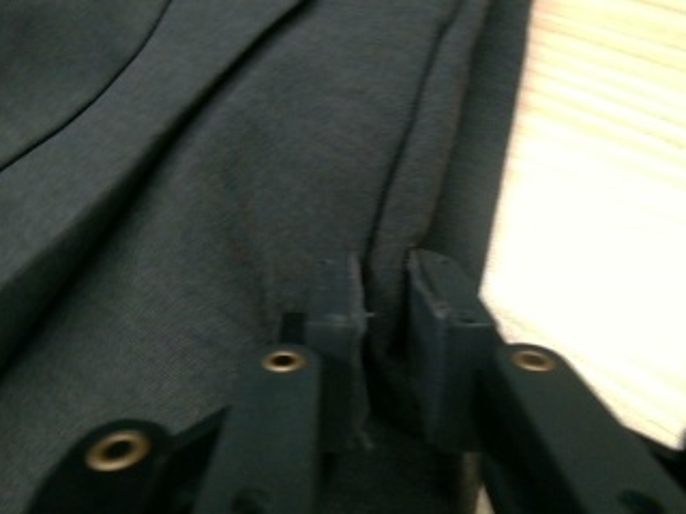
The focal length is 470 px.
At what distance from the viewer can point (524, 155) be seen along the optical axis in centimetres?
13.3

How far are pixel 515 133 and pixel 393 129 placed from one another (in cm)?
3.7

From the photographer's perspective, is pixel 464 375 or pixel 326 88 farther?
pixel 326 88

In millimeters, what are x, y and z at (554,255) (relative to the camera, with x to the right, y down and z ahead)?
(57, 0, 127)

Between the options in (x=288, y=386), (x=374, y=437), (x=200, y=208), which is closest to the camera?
(x=288, y=386)

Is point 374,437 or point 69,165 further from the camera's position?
point 69,165

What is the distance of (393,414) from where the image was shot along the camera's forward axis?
9.2 cm

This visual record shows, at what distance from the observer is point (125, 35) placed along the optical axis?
0.580 feet

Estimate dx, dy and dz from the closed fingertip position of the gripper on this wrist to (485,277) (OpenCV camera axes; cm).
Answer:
(3.0, -0.1, 1.2)

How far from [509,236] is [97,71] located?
157 mm

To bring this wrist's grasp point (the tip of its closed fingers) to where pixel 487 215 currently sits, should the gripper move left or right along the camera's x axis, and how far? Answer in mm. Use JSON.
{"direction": "right", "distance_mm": 29}

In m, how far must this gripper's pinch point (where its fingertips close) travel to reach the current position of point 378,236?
0.01

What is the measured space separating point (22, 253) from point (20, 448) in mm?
52

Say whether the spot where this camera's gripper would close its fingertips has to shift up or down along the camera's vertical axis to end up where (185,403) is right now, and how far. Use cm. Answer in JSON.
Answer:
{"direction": "down", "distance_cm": 2.5}

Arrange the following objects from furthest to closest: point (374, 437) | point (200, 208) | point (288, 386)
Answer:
point (200, 208) > point (374, 437) > point (288, 386)

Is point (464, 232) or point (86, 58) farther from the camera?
point (86, 58)

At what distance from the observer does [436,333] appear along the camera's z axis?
7.7 centimetres

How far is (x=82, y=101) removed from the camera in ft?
0.55

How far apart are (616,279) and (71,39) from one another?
208 mm

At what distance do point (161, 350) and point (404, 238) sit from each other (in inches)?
2.46

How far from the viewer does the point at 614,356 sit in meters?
0.12

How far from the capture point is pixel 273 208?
0.13m

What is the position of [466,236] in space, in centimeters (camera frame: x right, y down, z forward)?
(3.0, -0.5, 11.5)

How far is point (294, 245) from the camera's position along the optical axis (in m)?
0.12

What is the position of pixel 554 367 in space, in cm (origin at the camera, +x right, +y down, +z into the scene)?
(3.0, 1.6, 6.7)

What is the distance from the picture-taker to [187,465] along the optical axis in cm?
6.1

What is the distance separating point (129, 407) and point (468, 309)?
7.5 centimetres
